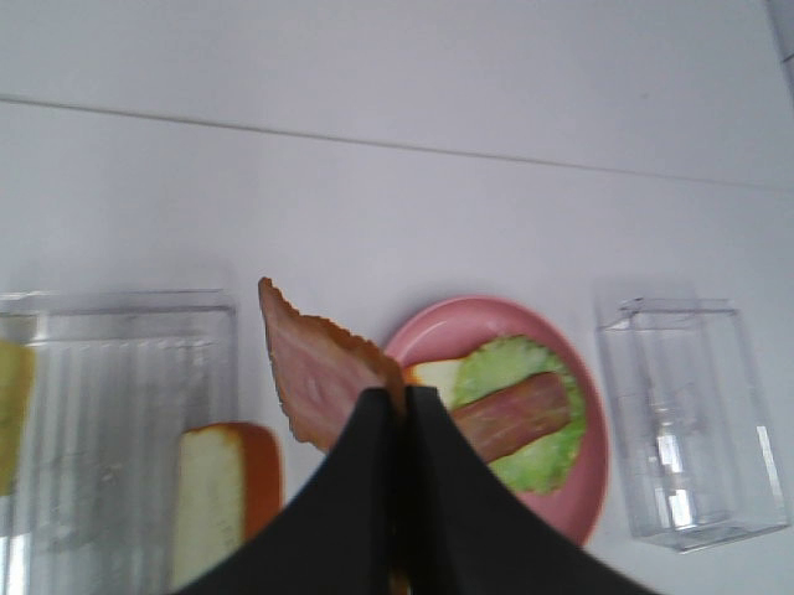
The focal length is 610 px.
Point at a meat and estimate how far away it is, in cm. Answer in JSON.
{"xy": [527, 409], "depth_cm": 46.3}
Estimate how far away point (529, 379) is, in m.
0.472
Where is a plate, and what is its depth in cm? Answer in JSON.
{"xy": [453, 327], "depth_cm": 48.2}
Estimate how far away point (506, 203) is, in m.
0.558
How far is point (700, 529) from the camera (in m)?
0.528
